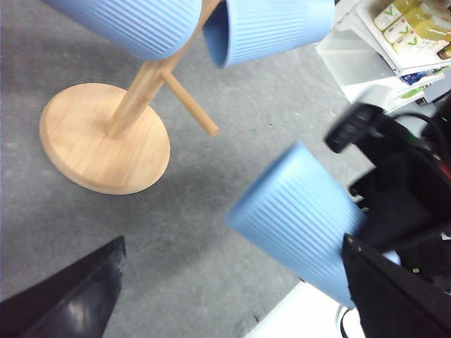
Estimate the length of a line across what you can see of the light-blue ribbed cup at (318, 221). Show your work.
Actual size ~ 6.8 cm
Opposite edges: (286, 266), (343, 189)
Apparent size = sqrt((343 - 286)**2 + (266 - 189)**2) = 96 px
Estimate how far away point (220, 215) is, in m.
0.45
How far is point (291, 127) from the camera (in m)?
0.66
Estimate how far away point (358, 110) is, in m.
0.26
